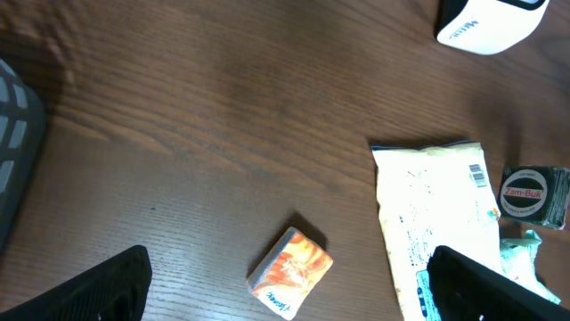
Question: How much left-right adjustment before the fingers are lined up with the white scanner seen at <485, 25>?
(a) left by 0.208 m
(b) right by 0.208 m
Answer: (b) right by 0.208 m

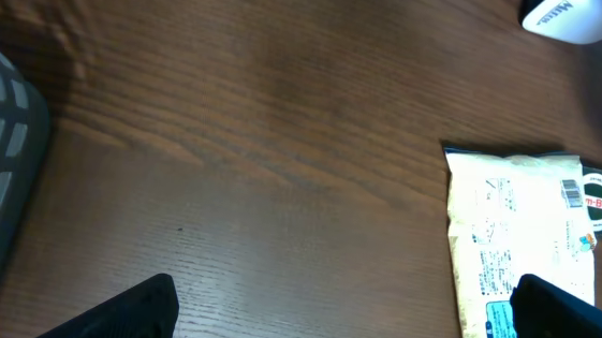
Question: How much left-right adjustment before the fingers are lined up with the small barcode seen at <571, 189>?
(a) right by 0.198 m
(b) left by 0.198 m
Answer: (a) right by 0.198 m

